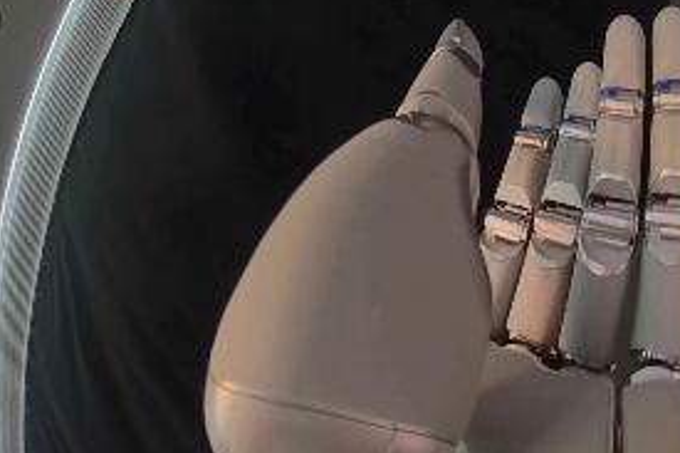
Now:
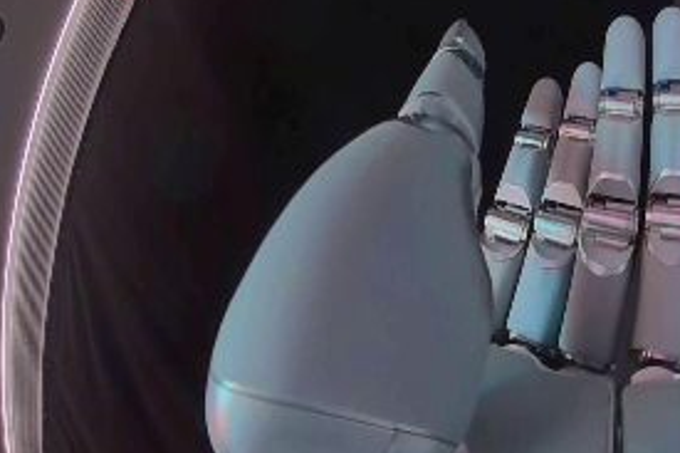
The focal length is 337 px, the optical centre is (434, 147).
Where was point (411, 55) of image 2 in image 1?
[406, 81]
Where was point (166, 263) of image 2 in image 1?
[155, 273]
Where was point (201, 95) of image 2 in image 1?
[195, 106]
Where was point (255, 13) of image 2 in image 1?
[253, 27]
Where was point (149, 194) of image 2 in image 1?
[140, 201]
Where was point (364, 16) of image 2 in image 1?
[361, 38]
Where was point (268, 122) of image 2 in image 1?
[261, 139]
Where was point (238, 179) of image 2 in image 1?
[230, 194]
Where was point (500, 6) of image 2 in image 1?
[496, 35]
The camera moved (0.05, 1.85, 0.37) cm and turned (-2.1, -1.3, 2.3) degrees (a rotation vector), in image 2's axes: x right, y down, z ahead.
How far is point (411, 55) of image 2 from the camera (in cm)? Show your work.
Match in image 1: (406, 81)
Lens distortion: too large to triangulate
Depth by eye ≈ 67.6 cm
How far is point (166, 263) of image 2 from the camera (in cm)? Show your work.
Match in image 1: (155, 273)
Lens distortion: too large to triangulate
Depth by eye ≈ 59.5 cm
